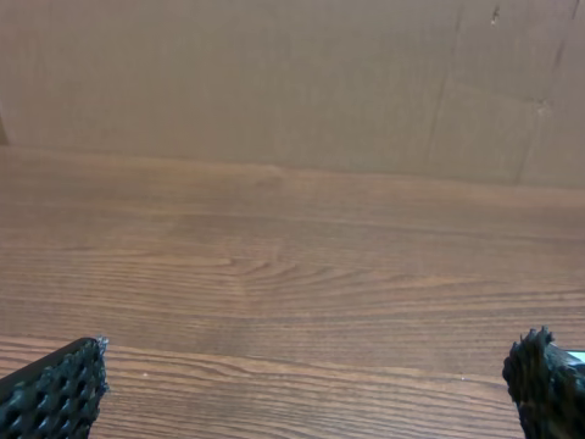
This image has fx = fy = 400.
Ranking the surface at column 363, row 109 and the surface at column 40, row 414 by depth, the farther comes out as the surface at column 363, row 109.
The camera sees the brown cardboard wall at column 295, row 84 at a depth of 57.0 cm.
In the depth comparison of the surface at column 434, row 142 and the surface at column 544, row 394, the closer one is the surface at column 544, row 394.
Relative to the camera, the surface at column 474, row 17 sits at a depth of 51.4 cm.
